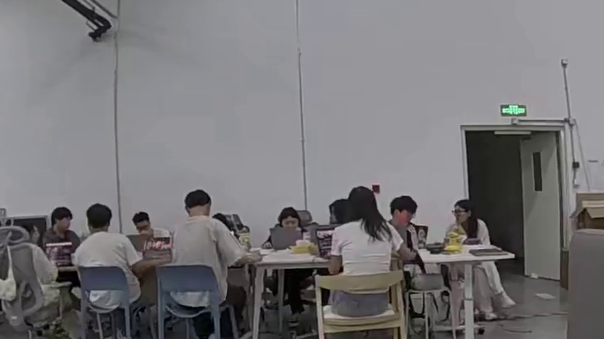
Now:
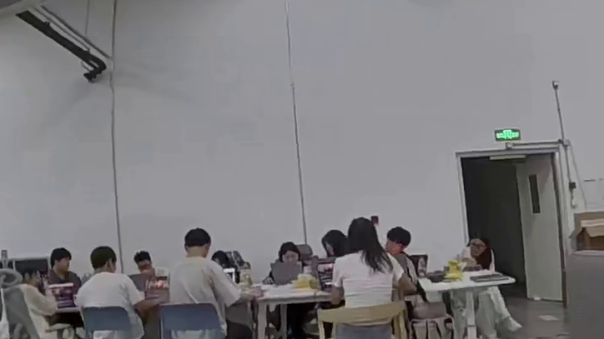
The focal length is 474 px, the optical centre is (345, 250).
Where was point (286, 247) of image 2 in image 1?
[286, 212]
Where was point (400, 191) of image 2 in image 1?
[403, 160]
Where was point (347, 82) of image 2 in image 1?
[354, 49]
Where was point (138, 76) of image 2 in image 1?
[142, 36]
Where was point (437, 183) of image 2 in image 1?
[440, 154]
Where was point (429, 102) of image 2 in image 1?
[435, 73]
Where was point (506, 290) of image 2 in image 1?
[503, 265]
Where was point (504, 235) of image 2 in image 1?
[503, 210]
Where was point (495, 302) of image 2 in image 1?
[489, 277]
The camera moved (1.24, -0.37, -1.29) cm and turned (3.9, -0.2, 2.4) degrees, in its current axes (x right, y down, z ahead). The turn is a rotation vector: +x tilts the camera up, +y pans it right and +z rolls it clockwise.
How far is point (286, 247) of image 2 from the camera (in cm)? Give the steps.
In image 1: (286, 212)
Lens distortion: small
Without the rotation = (286, 212) rotated by (-3.9, 0.2, -2.4) degrees = (287, 247)
Shift in x = 287 - 286 = 1 px, too small to triangulate
Depth ≈ 485.7 cm
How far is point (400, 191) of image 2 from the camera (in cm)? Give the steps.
In image 1: (403, 160)
Lens distortion: small
Without the rotation = (403, 160) rotated by (-3.9, 0.2, -2.4) degrees = (401, 191)
Shift in x = 401 - 400 = 1 px, too small to triangulate
Depth ≈ 607.1 cm
